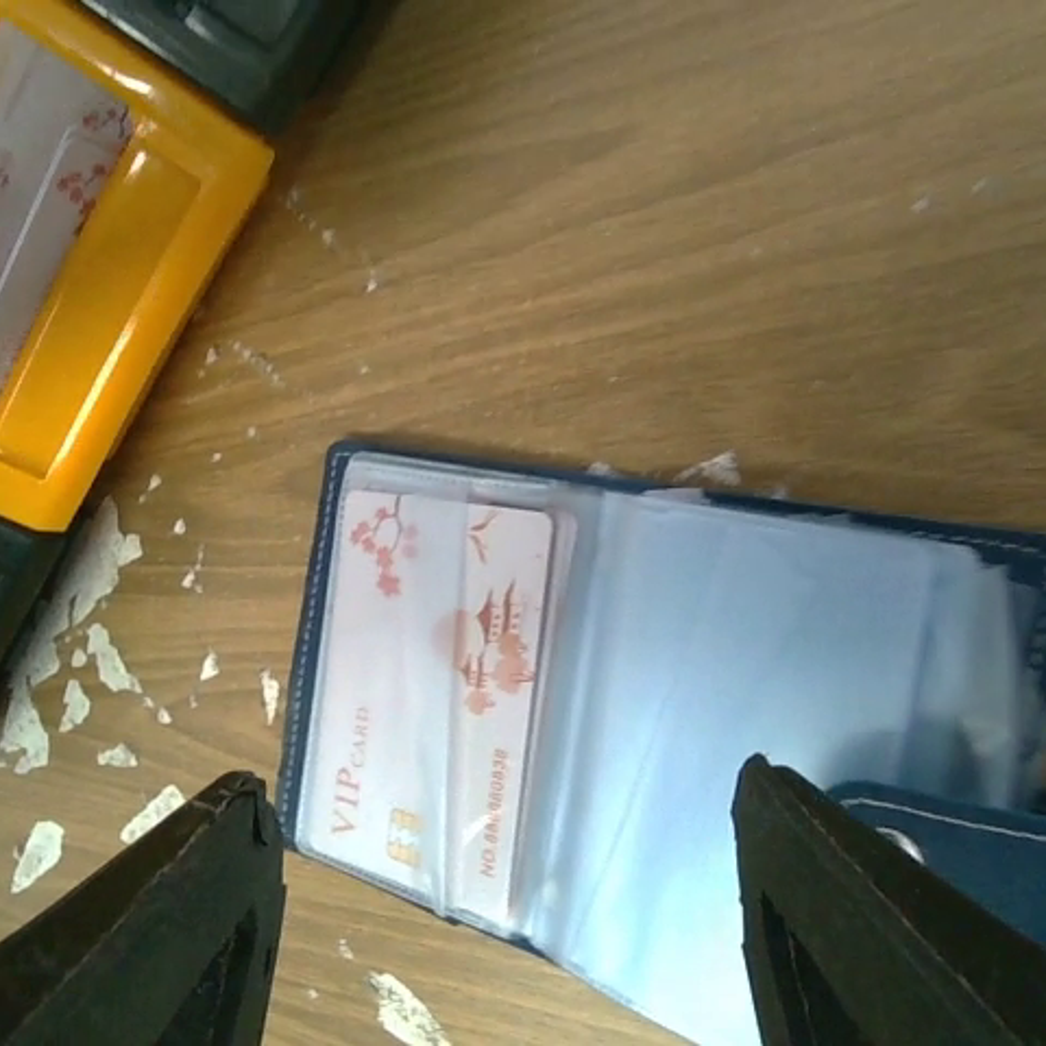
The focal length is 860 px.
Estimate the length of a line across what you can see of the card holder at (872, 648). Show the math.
Physical size ~ 15.6 cm
Edges: (291, 708), (1027, 810)
Apparent size = sqrt((1027 - 291)**2 + (810 - 708)**2) = 743 px
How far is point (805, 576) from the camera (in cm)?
14.6
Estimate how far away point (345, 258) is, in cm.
22.0
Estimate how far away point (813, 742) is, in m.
0.144
